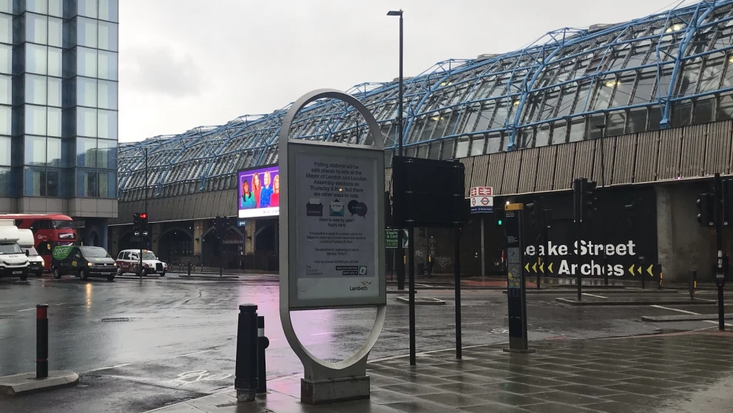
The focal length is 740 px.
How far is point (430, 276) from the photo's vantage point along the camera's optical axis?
48643 millimetres

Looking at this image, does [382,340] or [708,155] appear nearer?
[382,340]

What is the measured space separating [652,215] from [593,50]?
1151cm

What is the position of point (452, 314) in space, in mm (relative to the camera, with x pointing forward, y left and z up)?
(20825, -2406, -3024)

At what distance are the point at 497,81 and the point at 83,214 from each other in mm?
34883

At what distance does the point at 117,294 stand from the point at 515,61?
1307 inches

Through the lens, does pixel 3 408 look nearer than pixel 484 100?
Yes

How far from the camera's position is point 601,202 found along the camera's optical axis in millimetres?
41862

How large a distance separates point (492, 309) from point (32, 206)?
4733 cm

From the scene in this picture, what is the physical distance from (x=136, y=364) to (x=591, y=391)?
6.86 metres

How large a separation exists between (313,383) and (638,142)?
35.2 metres

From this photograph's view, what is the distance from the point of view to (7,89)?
5859 cm

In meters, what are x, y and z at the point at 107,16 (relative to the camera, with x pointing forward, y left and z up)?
(61.71, 21.63, 15.84)

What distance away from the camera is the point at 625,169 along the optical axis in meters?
39.8

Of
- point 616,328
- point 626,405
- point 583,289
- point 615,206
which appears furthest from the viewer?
point 615,206

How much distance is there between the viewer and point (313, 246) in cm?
818

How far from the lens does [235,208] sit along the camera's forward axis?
2588 inches

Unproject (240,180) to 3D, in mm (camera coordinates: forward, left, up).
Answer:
(62526, 10712, 2221)

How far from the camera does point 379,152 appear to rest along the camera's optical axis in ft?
29.1

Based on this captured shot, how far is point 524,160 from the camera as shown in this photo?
1748 inches

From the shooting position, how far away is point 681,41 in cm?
4059

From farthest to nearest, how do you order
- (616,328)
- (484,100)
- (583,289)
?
(484,100) → (583,289) → (616,328)

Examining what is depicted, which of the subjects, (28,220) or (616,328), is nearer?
(616,328)
